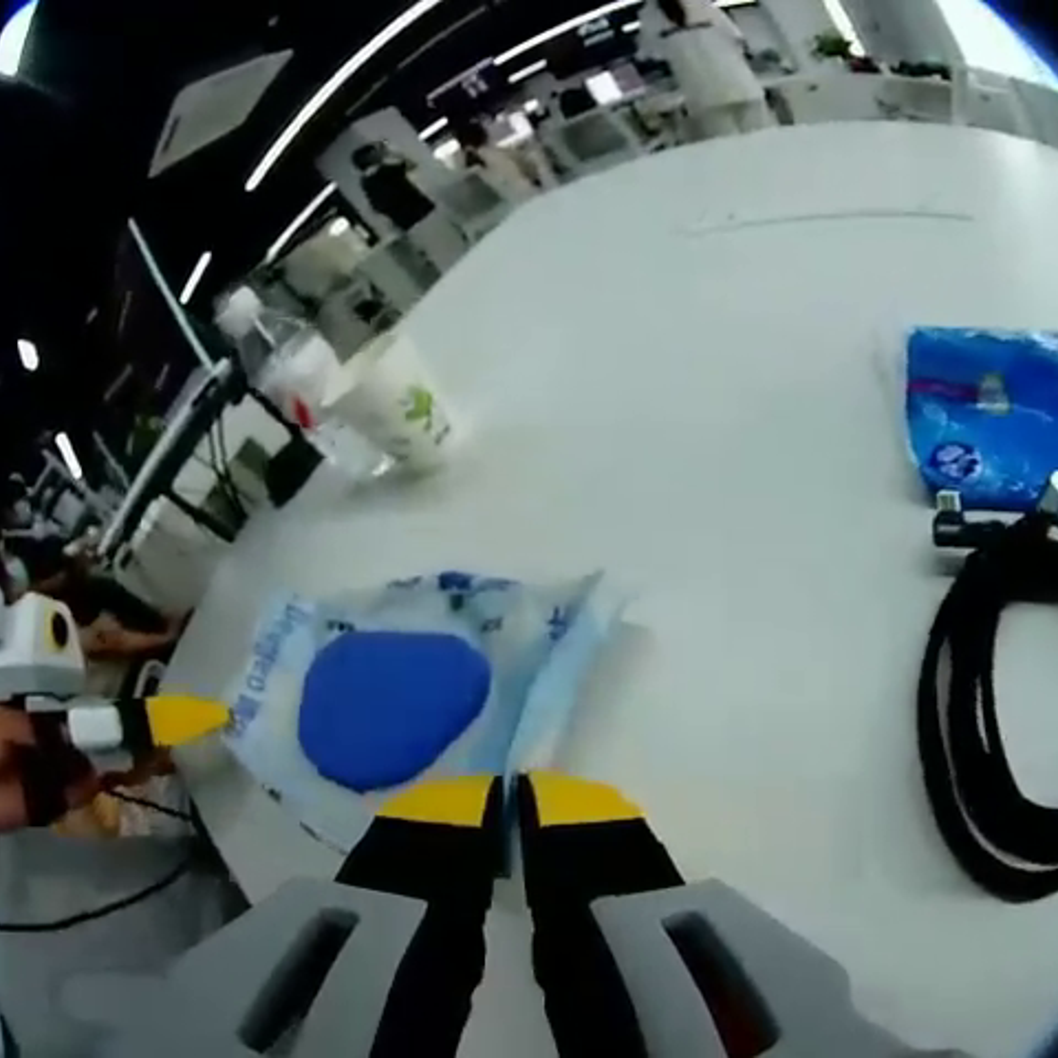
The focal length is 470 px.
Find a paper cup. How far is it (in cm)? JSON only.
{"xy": [384, 395], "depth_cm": 25.4}
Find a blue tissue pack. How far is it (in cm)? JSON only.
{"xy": [371, 693], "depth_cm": 18.6}
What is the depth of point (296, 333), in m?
0.275
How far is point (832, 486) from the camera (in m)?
0.140
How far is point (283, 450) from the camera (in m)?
0.457
